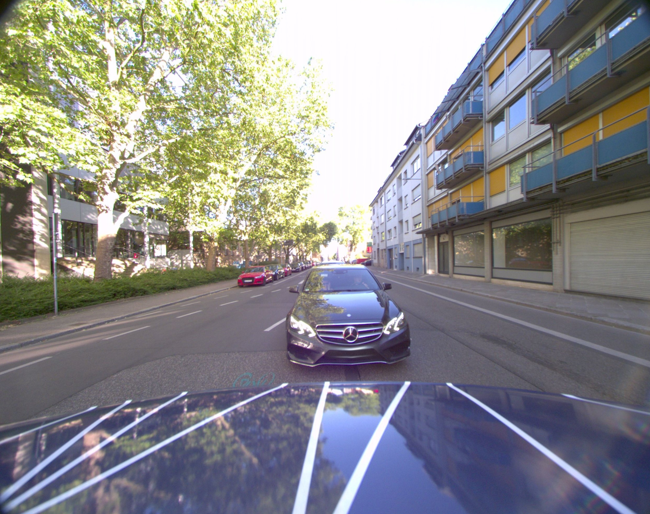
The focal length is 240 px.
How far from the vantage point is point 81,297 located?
8.67m

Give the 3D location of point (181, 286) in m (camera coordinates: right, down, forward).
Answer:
(-8.37, 1.77, 13.96)

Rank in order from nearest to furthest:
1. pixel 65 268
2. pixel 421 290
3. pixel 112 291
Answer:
pixel 112 291, pixel 421 290, pixel 65 268

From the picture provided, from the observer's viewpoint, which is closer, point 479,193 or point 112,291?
point 112,291

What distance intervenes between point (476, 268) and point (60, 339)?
17632mm

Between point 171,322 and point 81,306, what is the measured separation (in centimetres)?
410

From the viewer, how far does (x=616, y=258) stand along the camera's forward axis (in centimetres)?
717

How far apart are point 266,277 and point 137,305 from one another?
8.10m

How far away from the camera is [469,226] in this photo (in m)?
14.7

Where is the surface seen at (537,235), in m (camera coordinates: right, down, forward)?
(14.98, -1.49, 16.53)

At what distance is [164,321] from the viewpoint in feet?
24.5

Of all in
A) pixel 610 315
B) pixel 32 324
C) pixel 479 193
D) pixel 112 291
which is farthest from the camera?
pixel 479 193

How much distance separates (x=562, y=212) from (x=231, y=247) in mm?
51824

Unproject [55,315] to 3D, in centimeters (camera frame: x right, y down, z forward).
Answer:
(-844, 185, 751)

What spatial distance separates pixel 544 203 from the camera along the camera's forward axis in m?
9.09

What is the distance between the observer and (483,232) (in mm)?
13462

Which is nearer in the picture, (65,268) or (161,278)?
(161,278)

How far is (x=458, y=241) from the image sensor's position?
16.7 m

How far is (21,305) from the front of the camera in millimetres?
7053

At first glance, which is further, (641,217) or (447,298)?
(447,298)

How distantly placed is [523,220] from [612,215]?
3345 millimetres

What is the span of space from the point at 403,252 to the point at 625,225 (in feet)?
70.9

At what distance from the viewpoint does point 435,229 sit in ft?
54.9
